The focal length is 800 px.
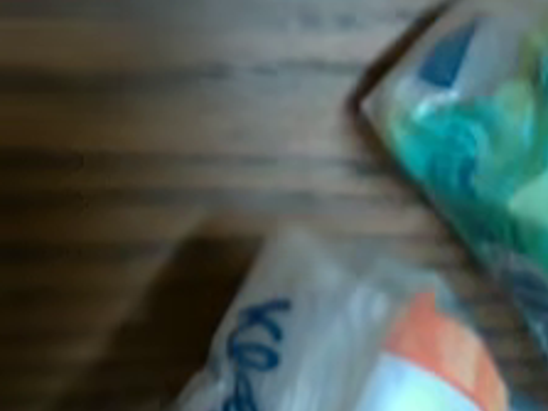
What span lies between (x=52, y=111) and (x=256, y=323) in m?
0.044

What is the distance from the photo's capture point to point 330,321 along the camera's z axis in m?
0.082

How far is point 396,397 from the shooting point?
3.07 inches

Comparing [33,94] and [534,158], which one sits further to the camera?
[33,94]

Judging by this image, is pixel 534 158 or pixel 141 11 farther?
pixel 141 11

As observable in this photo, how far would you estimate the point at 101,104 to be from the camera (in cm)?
11.2

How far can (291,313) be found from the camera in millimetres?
84

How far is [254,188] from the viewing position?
117 mm

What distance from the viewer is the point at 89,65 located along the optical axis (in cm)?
11.2

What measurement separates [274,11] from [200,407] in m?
0.057

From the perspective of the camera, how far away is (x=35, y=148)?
4.41 inches

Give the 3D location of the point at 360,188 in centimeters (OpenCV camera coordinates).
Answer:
(1.3, -0.3, 11.9)

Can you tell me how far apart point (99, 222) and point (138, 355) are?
0.020 meters

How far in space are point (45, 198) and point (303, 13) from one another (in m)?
0.042

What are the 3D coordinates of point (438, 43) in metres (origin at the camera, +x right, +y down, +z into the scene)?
(0.022, -0.021, 0.104)

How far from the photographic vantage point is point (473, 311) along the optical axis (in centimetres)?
12.5

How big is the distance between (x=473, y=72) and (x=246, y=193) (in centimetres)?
3.7

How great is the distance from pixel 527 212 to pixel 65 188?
0.061m

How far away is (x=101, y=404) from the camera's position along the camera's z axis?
0.118m

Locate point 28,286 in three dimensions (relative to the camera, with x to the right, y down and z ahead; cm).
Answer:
(-3.2, 1.1, 11.4)
